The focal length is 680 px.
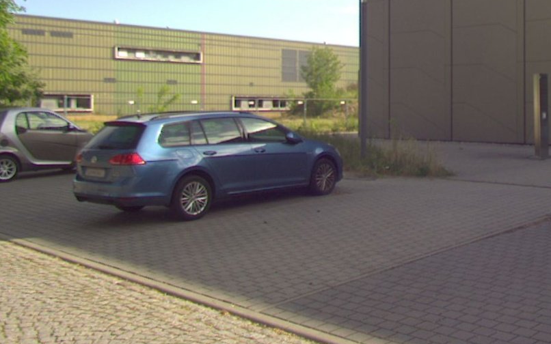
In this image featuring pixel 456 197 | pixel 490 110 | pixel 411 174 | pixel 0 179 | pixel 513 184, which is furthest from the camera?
pixel 490 110

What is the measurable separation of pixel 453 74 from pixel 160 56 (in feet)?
206

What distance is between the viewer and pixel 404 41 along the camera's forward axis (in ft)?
75.8

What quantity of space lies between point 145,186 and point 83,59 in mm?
69049

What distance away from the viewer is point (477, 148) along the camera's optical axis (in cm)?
1959

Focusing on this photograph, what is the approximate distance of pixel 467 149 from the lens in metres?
19.2

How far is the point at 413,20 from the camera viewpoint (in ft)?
74.4

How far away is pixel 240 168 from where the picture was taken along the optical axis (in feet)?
34.0

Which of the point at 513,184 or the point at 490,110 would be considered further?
the point at 490,110

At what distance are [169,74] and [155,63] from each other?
228 cm

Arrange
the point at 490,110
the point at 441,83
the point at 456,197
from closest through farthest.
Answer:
1. the point at 456,197
2. the point at 490,110
3. the point at 441,83

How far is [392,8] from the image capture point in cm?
2331

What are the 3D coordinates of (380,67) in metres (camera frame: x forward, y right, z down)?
(23.92, 3.75, -3.60)

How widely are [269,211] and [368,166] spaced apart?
16.0 ft

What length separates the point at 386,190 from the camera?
11.8 m

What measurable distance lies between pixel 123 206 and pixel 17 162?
765 centimetres

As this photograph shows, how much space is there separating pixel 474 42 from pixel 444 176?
9012 mm

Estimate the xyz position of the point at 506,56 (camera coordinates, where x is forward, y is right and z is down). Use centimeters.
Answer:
(1989, 708, -339)

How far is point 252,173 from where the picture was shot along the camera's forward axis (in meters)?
10.5

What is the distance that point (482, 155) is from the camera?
17.5 metres

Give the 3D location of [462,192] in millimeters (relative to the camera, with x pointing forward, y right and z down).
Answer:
(11255, 3156, 357)

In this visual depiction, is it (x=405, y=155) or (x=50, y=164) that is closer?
(x=405, y=155)
